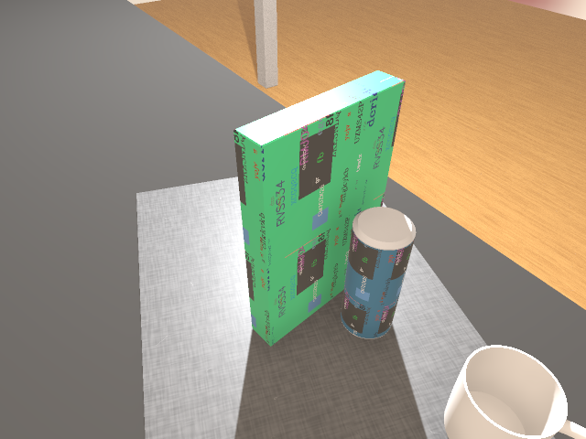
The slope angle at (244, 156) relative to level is 90°.
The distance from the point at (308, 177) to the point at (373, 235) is 7.4 cm.
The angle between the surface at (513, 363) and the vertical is 1°.
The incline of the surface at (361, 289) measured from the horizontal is 90°.
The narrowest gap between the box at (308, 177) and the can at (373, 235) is 1.5 cm.
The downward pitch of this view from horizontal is 41°.
